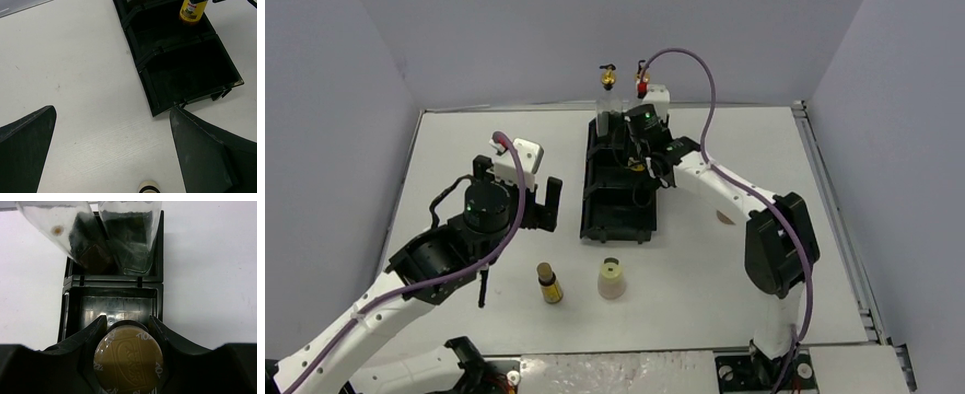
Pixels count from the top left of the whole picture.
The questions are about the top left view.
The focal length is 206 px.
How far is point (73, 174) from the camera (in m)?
0.422
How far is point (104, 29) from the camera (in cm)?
55.4
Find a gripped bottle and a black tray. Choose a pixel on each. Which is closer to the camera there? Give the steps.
Gripped bottle: pixel (192, 10), depth ≈ 39.2 cm
Black tray: pixel (185, 74), depth ≈ 47.8 cm
Comparison: 39.2 < 47.8
Closer: gripped bottle
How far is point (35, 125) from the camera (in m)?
0.114
